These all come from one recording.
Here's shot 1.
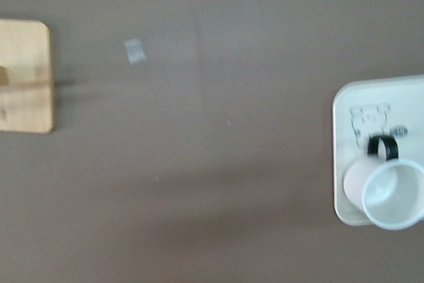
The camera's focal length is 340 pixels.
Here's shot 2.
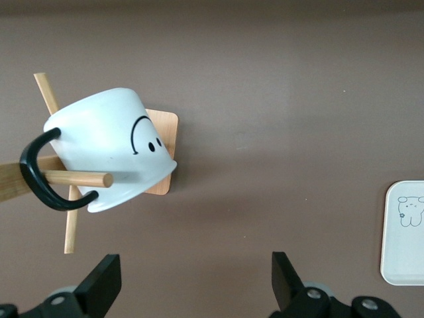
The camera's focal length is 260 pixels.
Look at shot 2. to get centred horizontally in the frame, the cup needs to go right.
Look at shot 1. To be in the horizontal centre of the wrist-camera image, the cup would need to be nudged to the left.
